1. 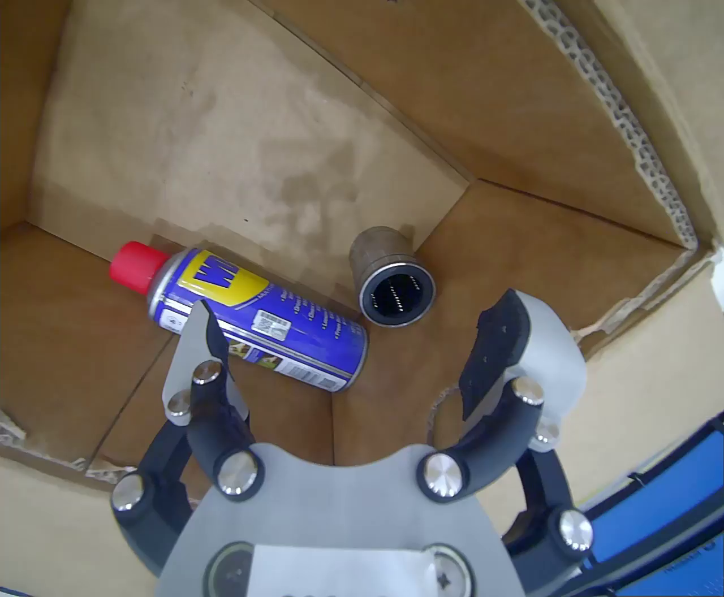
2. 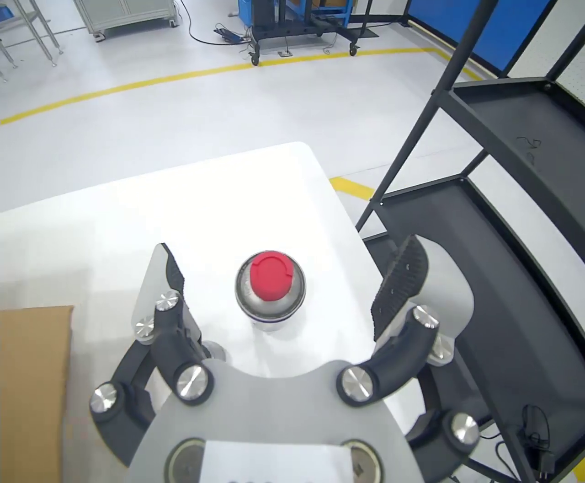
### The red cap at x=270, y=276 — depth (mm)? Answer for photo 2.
158

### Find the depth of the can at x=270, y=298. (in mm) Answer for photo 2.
163

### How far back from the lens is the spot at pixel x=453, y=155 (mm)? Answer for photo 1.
194

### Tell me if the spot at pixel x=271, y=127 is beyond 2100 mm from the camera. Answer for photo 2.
No

